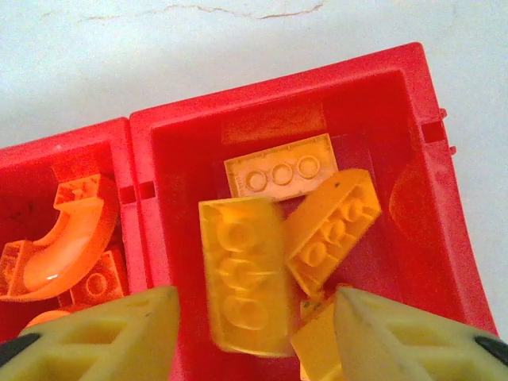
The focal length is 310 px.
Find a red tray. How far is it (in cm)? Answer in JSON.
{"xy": [413, 258], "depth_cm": 14.2}
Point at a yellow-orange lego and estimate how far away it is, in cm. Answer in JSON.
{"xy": [314, 341], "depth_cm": 13.5}
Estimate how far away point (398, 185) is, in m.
0.15
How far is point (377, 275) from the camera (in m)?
0.18
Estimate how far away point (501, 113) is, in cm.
17.5
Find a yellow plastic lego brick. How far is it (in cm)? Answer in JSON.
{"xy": [286, 171], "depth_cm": 18.3}
